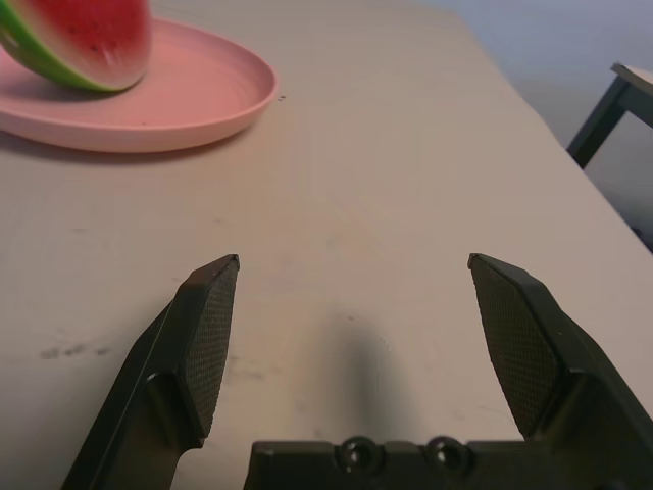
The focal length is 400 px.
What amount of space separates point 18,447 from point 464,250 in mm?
195

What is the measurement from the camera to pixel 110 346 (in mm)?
130

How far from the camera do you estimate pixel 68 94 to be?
0.229 metres

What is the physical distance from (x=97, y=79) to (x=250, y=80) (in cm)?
10.0

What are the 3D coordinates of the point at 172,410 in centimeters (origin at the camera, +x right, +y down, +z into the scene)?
(-3.0, 3.4, 8.2)

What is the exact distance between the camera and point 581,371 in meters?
0.075

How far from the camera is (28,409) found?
109mm

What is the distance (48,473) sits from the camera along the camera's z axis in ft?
0.332

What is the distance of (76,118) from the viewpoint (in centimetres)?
21.3

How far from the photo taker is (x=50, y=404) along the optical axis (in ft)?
0.367

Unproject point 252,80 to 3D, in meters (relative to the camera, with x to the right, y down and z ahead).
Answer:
(-0.048, -0.116, 0.282)

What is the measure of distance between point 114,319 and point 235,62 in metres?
0.222

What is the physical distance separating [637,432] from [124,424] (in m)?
0.086

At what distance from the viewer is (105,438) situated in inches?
2.56

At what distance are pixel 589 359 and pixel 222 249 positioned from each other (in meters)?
0.137

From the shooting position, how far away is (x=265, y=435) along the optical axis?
4.74 inches

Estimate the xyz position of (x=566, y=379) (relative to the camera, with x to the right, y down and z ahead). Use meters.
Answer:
(0.047, 0.026, 0.077)
